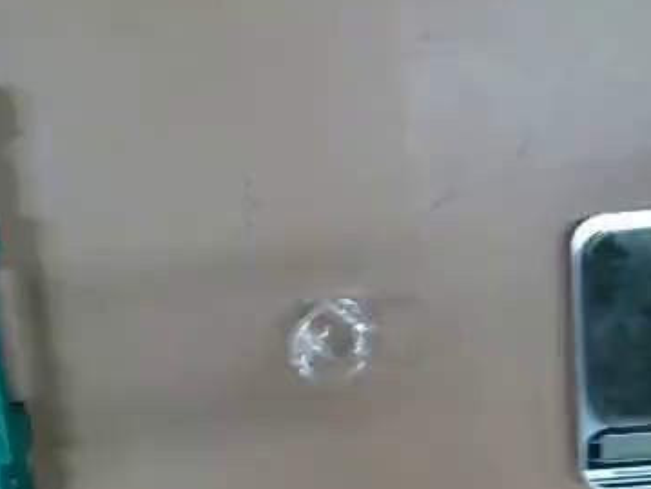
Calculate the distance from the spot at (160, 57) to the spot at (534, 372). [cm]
roughly 33.8 cm
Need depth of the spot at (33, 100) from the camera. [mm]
roughly 510 mm
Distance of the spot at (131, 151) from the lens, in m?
roughly 0.506 m
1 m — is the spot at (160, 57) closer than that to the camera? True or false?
true
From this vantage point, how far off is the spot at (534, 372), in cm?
roughly 48.9 cm
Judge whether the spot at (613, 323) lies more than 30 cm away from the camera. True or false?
true
